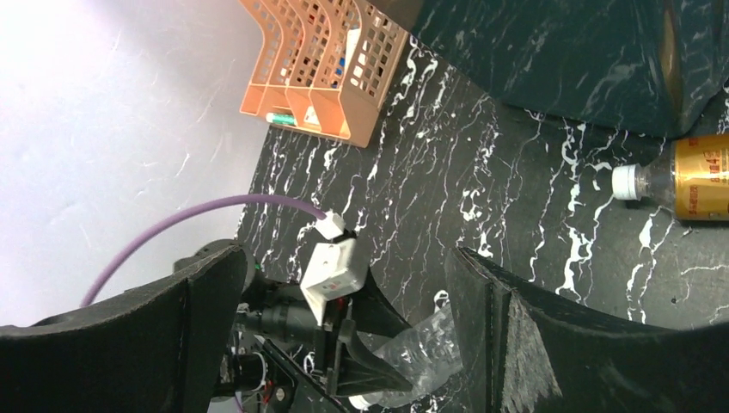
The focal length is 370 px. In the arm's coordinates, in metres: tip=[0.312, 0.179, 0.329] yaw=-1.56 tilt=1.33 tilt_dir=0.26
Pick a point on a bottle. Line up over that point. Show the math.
Bottle: pixel (682, 181)
Going straight down, the gripper lands at: (580, 305)
Offset right in the picture ≈ 0.104 m
Offset up in the picture ≈ 0.079 m
Picture right, in the arm's axes = (cos(yaw), sin(yaw)) = (cos(-1.56), sin(-1.56)) = (0.011, -1.000)
Picture up, in the arm's axes = (-sin(yaw), cos(yaw)) = (1.000, 0.011)
Move = offset right × picture right + offset up × picture up = 0.104 × (0.011, -1.000) + 0.079 × (1.000, 0.011) = (0.080, -0.103) m
Target = tip + move = (0.312, 0.179) + (0.080, -0.103) = (0.392, 0.076) m
Length of the move = √(0.080² + (-0.103)²) = 0.130 m
Lined up before the move (within 0.02 m)? 0.130 ≥ 0.02, so no
